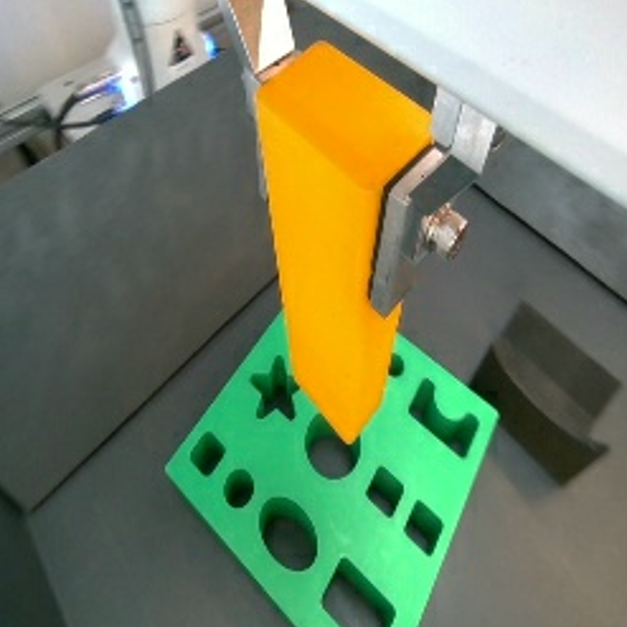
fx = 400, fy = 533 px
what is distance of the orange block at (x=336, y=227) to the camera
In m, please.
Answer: 0.130 m.
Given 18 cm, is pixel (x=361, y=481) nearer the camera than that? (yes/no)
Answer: No.
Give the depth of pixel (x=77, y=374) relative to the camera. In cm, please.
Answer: 39.7 cm.
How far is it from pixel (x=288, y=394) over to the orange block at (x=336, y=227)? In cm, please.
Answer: 32.1 cm.
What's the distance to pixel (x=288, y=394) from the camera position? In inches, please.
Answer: 17.2 in.
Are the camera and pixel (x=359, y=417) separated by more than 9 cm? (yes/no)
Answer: Yes.
